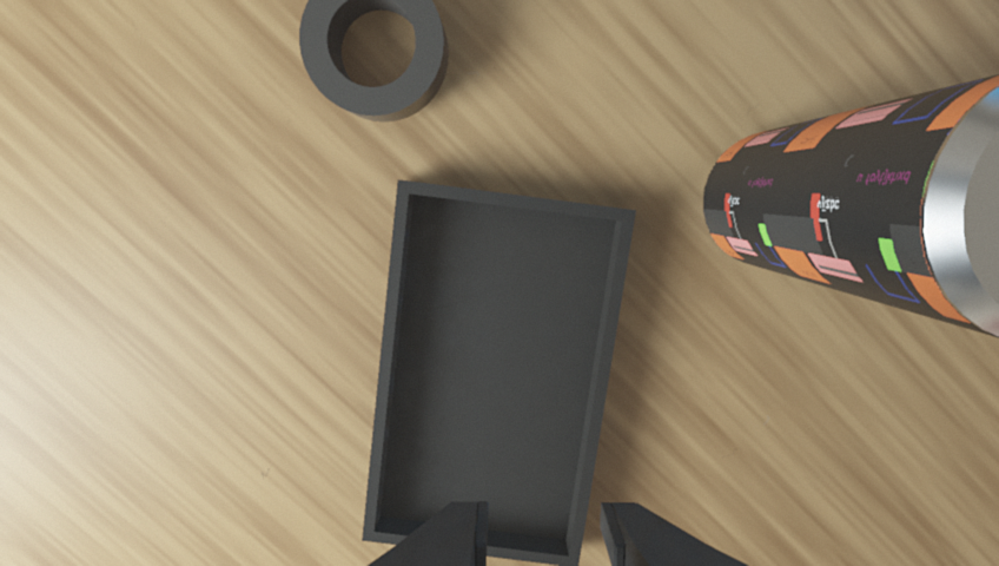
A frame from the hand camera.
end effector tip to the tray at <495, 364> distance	118 millimeters.
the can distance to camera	123 millimeters.
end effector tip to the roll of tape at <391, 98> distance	154 millimeters.
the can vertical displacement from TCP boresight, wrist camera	67 millimeters up.
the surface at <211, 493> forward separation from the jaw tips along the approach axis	121 millimeters.
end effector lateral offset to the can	69 millimeters right.
